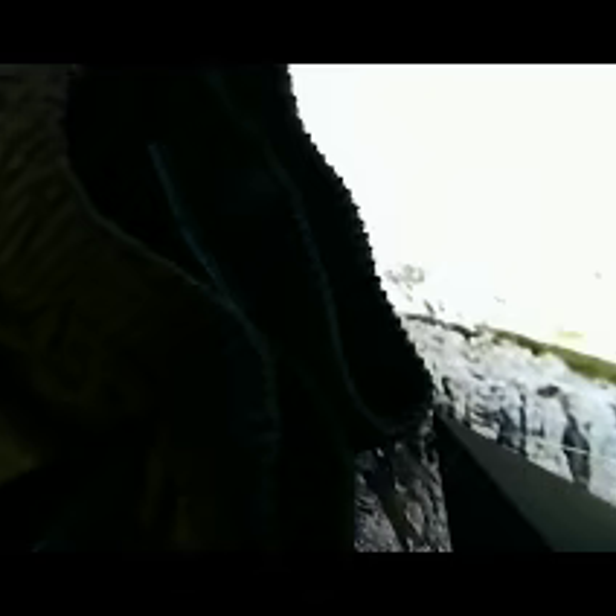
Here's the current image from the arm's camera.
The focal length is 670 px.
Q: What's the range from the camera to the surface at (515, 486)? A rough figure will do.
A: 12 centimeters
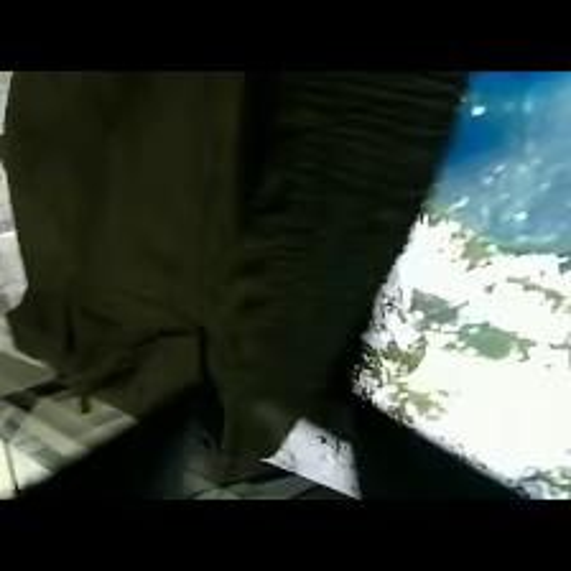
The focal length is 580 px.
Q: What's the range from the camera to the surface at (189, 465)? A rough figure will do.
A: 14 centimeters
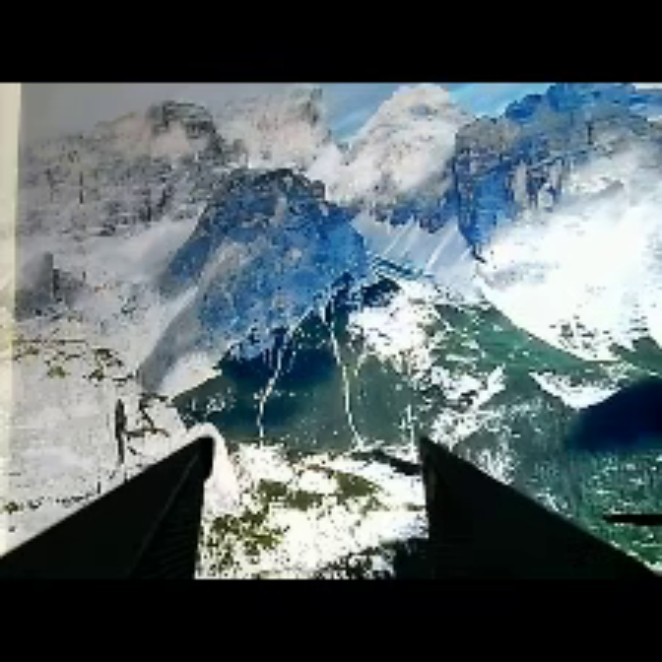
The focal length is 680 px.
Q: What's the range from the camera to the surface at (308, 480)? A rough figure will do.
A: 56 centimeters
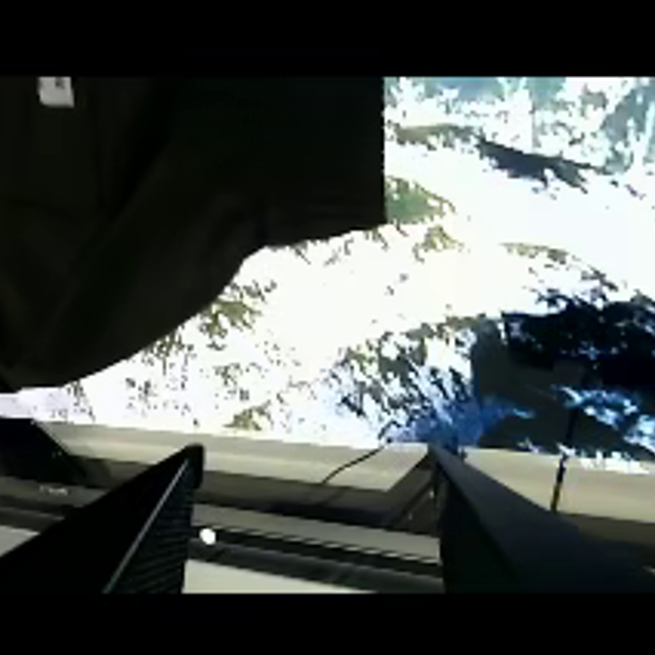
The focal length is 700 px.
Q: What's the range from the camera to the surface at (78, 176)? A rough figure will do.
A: 33 centimeters
